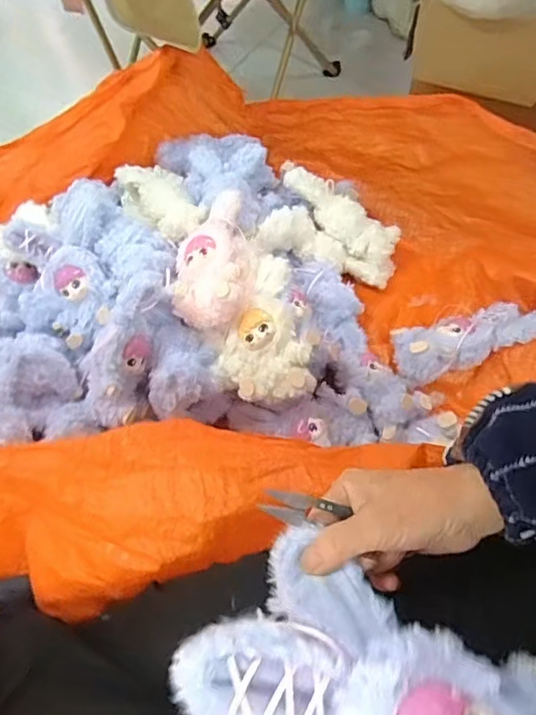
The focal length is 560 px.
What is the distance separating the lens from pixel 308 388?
743 millimetres

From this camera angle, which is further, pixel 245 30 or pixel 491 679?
pixel 245 30

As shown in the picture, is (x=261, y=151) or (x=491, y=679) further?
(x=261, y=151)

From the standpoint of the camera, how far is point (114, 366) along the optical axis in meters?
0.707

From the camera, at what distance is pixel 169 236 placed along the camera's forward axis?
869mm

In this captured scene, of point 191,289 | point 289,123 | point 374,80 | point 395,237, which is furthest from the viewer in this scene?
point 374,80

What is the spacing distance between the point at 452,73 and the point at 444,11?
0.104m

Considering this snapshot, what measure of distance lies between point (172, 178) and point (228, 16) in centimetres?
67.2

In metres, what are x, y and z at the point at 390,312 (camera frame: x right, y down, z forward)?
(0.208, -0.077, 0.943)

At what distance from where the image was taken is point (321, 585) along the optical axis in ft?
1.106

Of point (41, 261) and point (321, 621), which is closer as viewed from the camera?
point (321, 621)

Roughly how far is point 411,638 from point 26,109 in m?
1.460

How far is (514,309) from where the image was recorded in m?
0.876

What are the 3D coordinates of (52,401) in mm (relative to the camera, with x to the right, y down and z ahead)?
(-292, 59, 748)

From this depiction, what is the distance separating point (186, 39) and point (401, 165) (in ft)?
1.451

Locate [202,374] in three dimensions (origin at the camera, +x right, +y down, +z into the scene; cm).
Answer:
(-8.8, 2.2, 73.6)

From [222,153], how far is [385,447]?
2.459ft

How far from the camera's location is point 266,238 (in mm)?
934

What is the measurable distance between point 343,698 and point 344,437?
51.2cm

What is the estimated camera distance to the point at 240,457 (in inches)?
19.71

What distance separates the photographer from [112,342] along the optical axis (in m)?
0.705

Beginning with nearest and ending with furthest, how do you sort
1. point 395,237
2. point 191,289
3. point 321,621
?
point 321,621 < point 191,289 < point 395,237

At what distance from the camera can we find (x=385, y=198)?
42.58 inches
